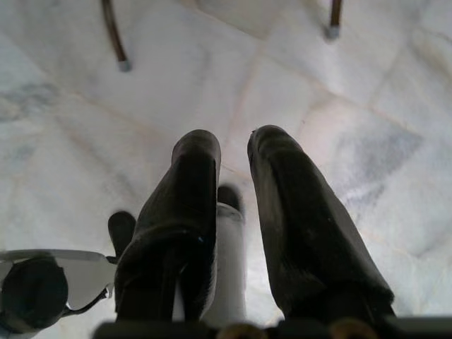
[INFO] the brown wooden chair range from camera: 605 mm
